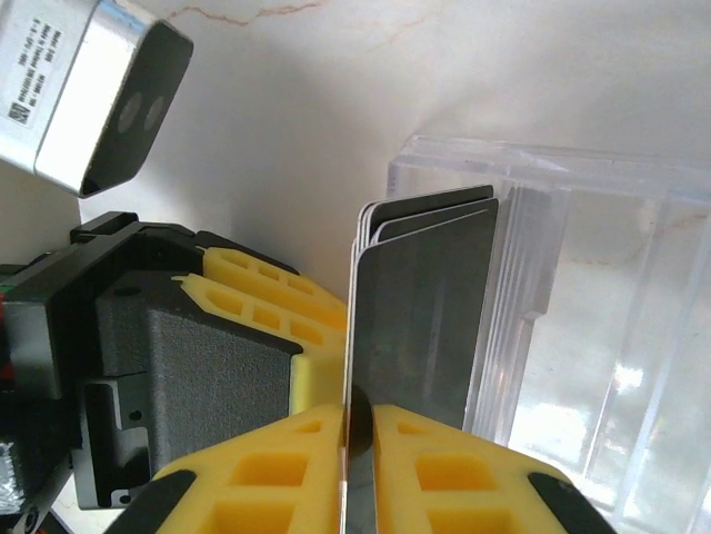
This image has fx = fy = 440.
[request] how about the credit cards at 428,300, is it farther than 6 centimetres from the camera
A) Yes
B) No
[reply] A) Yes
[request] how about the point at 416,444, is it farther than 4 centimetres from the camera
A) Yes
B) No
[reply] A) Yes
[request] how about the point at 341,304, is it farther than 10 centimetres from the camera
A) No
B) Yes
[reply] B) Yes
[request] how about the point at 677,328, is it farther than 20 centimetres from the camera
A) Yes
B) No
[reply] B) No
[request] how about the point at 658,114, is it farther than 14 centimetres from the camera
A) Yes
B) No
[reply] B) No
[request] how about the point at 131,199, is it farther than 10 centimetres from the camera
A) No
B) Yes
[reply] B) Yes
